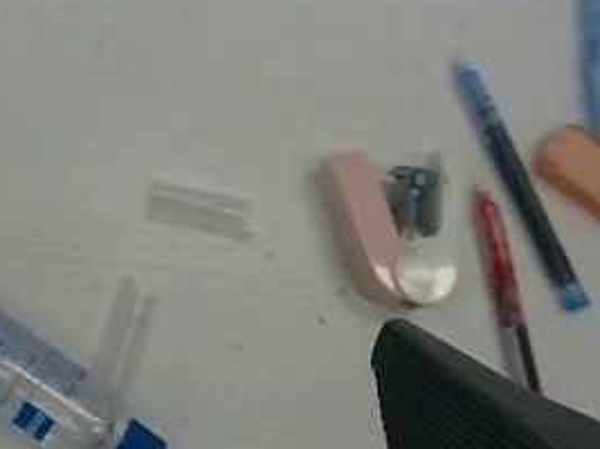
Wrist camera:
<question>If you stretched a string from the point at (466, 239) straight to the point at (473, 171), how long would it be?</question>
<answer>Roughly 3.0cm</answer>
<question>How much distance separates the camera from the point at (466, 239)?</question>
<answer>Roughly 38.7cm</answer>
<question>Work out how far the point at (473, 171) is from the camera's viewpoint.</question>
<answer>Roughly 39.4cm</answer>
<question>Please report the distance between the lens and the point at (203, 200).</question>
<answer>Roughly 35.6cm</answer>
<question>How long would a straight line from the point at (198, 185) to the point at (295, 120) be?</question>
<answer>Roughly 5.1cm</answer>
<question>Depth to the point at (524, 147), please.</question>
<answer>Roughly 40.3cm</answer>
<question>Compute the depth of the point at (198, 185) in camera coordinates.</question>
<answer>Roughly 35.9cm</answer>
